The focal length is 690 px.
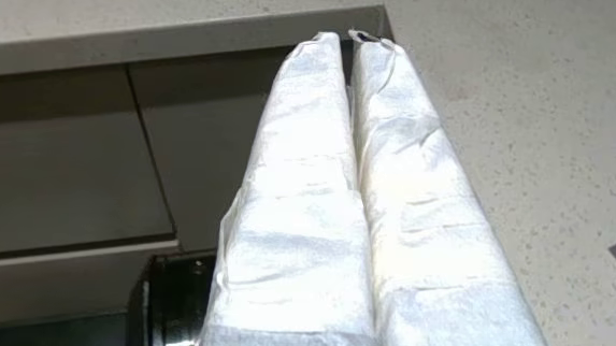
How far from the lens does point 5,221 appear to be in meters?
0.80

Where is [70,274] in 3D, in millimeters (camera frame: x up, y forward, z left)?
(-135, 930, 320)

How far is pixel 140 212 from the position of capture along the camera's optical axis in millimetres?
824

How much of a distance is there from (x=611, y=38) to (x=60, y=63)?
451 millimetres

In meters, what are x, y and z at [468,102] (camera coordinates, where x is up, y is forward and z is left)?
(0.053, 0.518, -0.119)

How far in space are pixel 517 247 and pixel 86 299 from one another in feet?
2.37

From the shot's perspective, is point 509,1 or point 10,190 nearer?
point 509,1

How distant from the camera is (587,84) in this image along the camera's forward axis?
0.53 meters

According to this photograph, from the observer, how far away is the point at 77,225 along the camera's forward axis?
0.83 meters

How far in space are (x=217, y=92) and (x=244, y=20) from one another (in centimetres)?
10.7

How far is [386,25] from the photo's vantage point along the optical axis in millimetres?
573

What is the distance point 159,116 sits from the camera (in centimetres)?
67.8

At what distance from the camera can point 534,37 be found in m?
0.55

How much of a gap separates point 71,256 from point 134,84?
0.35 meters

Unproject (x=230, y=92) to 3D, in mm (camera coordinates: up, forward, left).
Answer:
(77, 653, 75)

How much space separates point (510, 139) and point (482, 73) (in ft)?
0.20

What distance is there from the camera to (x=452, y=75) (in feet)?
1.75

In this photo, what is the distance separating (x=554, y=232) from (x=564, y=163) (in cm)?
5.7

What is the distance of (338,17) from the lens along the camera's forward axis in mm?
576

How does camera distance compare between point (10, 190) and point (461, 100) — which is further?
point (10, 190)
